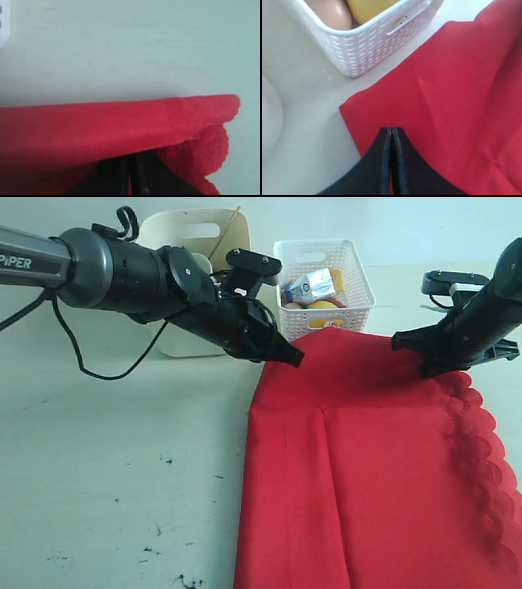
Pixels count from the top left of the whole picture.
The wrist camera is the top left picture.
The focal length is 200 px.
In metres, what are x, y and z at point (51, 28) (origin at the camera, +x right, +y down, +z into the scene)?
(-0.044, -0.035, 0.116)

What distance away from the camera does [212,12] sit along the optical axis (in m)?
0.109

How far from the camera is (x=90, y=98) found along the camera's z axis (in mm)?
116

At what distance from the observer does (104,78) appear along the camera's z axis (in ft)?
0.374

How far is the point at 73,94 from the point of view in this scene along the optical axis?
0.117 metres

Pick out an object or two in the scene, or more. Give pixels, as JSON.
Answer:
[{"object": "red cloth", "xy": [102, 126]}]

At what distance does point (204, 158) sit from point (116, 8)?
9.5 cm

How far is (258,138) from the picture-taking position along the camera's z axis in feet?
0.350

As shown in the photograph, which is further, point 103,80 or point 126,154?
point 103,80

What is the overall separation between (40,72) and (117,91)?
0.048 m

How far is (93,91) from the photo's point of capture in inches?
4.54

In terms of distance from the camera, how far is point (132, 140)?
9.2cm

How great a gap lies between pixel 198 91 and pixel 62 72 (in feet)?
0.254

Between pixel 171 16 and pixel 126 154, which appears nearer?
pixel 126 154

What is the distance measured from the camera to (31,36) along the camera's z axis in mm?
117

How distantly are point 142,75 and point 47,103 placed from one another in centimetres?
5.8

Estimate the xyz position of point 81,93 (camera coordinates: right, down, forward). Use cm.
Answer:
(-2.7, 0.2, 11.6)
